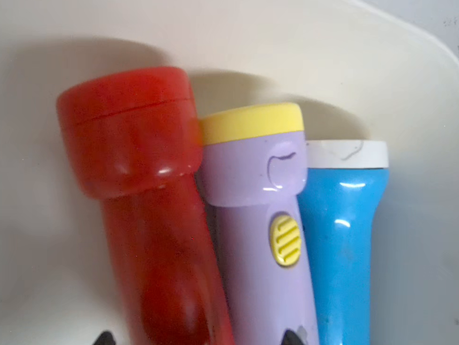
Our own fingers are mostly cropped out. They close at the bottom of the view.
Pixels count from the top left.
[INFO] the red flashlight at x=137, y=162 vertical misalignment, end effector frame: 5 cm up
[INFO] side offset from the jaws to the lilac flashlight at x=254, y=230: 2 cm right
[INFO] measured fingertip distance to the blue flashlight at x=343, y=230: 8 cm
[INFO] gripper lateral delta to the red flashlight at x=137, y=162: 2 cm left
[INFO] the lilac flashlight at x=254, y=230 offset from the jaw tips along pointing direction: 3 cm
